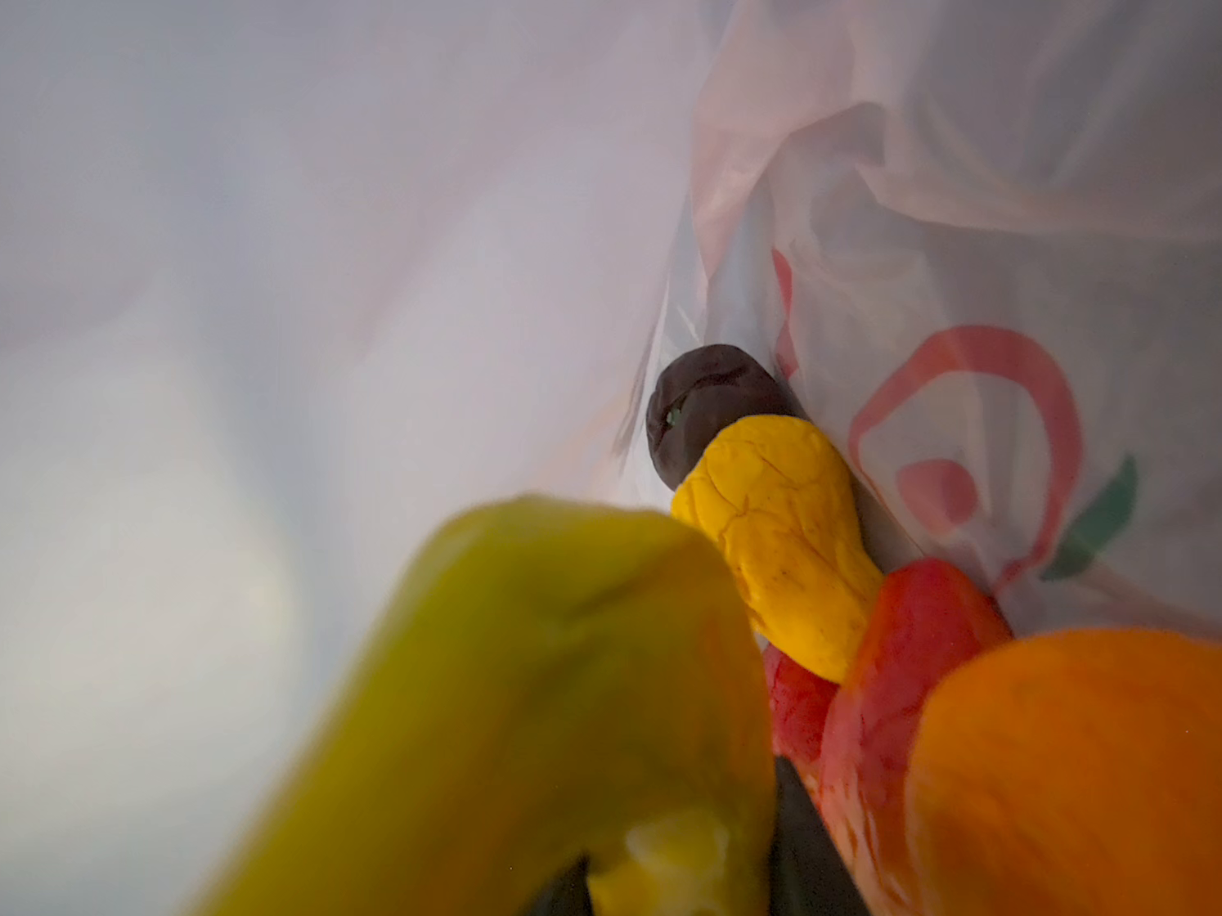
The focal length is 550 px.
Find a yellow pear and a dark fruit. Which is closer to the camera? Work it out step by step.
Yellow pear: pixel (783, 535), depth ≈ 16.0 cm
Dark fruit: pixel (702, 401), depth ≈ 21.2 cm
Compare the depths: 16.0 < 21.2
Answer: yellow pear
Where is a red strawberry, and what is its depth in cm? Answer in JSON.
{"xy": [903, 662], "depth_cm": 11.4}
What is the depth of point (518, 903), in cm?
6.4
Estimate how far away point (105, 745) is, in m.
0.541
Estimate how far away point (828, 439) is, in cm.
18.3
